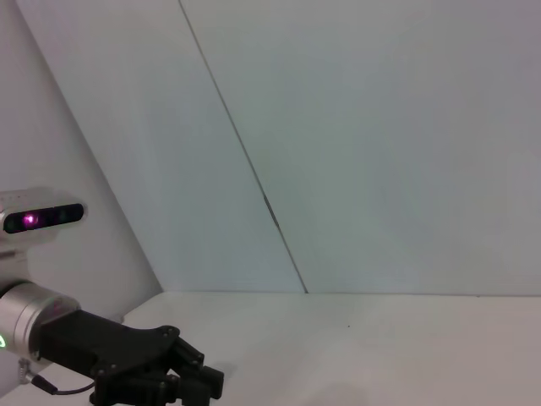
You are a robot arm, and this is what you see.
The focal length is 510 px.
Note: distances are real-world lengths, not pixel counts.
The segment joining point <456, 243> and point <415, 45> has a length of 0.209 m.
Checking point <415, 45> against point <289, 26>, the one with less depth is point <415, 45>.
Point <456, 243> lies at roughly 0.545 m from the camera.
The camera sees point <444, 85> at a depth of 0.478 m.
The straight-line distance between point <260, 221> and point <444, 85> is 0.325 m.
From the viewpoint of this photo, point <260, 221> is 0.714 m away.
